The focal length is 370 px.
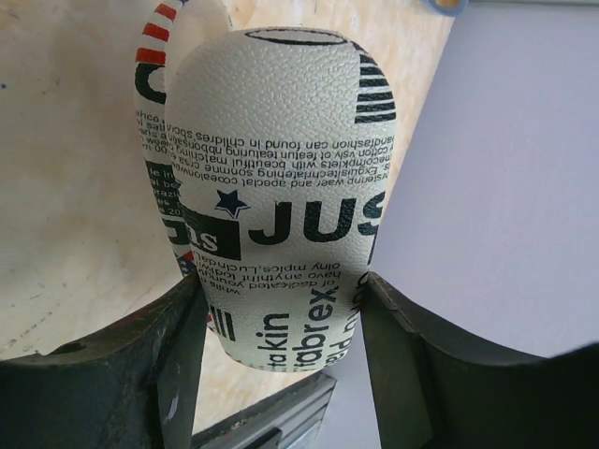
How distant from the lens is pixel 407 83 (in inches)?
18.65

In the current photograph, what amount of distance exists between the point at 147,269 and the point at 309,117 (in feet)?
0.462

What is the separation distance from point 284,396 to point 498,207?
0.433 m

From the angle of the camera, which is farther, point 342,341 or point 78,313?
point 78,313

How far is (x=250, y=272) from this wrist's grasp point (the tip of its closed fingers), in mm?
39

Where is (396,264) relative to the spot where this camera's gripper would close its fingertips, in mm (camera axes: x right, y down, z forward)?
(170, 43, 482)

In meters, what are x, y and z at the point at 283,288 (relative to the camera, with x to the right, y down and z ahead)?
(-0.005, 0.019, 0.117)

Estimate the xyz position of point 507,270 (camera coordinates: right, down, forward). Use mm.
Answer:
(321, 67, 561)

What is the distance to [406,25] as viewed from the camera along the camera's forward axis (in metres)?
0.406

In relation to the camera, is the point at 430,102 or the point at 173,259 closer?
the point at 173,259

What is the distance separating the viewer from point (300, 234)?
0.105m

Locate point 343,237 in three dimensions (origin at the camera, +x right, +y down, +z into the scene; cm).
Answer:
(1.3, 0.3, 10.8)

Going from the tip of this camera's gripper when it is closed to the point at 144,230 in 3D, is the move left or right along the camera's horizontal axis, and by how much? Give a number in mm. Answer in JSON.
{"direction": "left", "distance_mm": 73}

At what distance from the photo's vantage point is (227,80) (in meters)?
0.083

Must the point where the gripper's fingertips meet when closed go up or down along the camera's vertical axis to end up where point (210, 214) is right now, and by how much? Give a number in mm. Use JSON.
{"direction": "up", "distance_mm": 24}

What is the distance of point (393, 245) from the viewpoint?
0.638 meters

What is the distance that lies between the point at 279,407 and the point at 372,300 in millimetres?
400

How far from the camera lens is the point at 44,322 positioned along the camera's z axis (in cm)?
15.1

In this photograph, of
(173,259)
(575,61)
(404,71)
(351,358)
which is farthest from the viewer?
(575,61)

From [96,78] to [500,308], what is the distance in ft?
1.955

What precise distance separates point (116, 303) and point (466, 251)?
545 mm

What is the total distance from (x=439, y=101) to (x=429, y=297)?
0.345 m

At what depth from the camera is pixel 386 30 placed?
1.179 feet

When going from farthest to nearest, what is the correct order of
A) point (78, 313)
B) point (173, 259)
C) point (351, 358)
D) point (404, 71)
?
1. point (404, 71)
2. point (173, 259)
3. point (78, 313)
4. point (351, 358)

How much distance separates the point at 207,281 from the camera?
0.120 m

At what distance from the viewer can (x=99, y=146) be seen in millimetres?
147

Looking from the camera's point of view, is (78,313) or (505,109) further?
(505,109)
